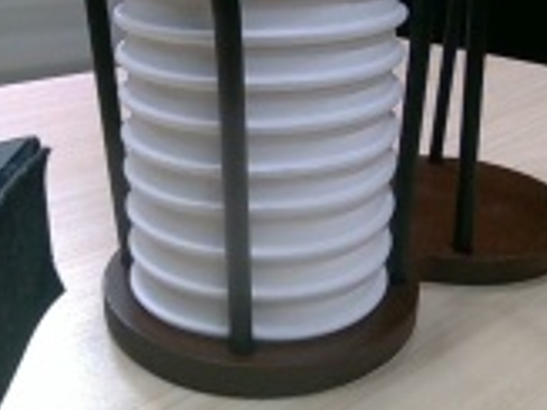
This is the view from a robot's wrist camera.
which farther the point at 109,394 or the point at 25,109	The point at 25,109
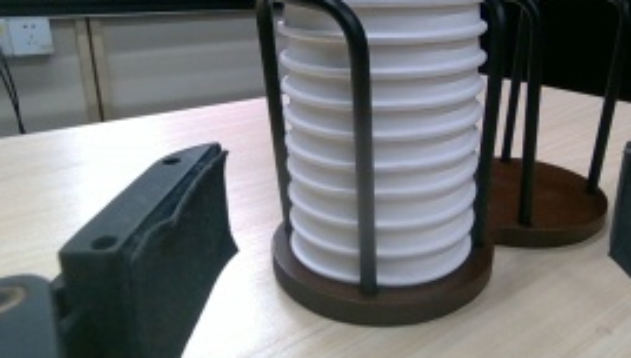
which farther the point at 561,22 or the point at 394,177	The point at 561,22
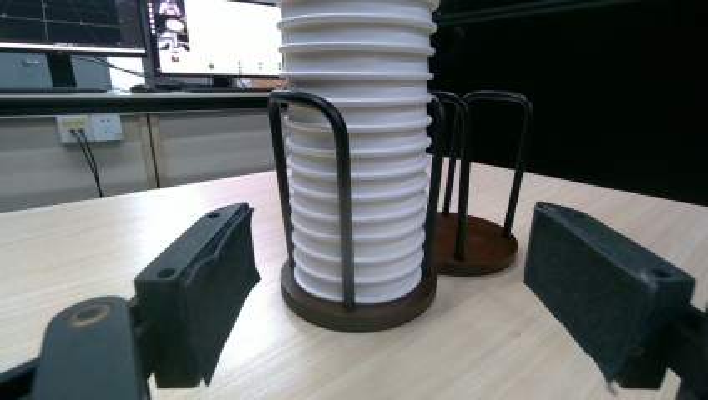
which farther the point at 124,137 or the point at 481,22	The point at 124,137
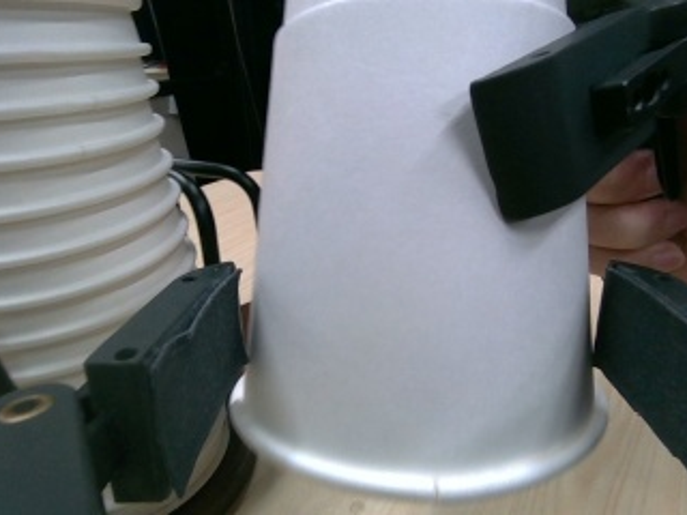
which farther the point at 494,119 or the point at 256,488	The point at 256,488
